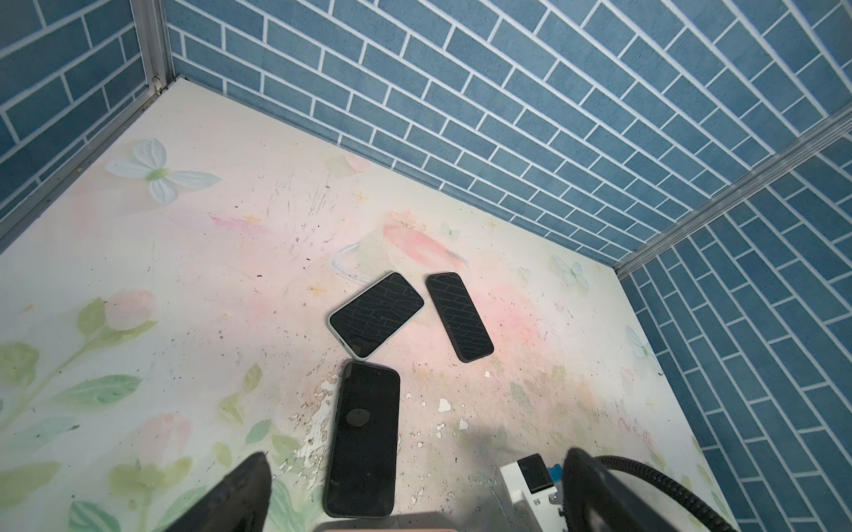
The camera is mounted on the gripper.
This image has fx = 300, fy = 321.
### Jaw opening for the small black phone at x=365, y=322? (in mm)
It measures about 71 mm.

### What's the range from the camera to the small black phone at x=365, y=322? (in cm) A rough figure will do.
Roughly 41 cm from the viewpoint.

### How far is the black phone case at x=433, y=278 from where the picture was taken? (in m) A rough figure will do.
It's about 0.51 m away.

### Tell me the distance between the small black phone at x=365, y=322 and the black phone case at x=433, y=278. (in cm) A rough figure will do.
They're about 15 cm apart.

